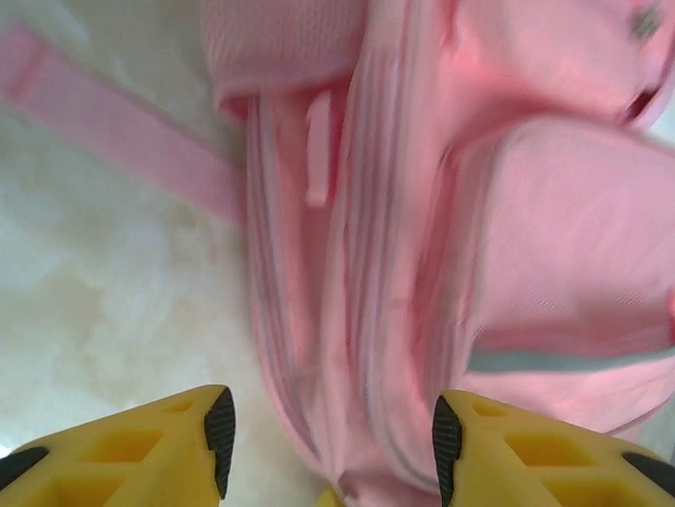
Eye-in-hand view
In this image, the depth of the spot at column 557, row 114 is roughly 15.9cm.
Relative to the camera, the spot at column 520, row 398 sits at a depth of 16.9cm.
As for the spot at column 565, row 205 and the spot at column 428, row 131, the farther away is the spot at column 565, row 205.
The estimated distance from the spot at column 565, row 205 to the spot at column 397, row 200 is 7.8cm.
The vector from the spot at column 428, row 131 to the spot at column 557, row 114 has a length of 5.7cm.
In this photo, of the spot at column 547, row 233 and the spot at column 397, row 200, the more distant one is the spot at column 547, row 233.
The depth of the spot at column 412, row 225 is 14.9cm.
Measured point to point, the spot at column 520, row 398 and the spot at column 412, row 225 are 8.7cm apart.
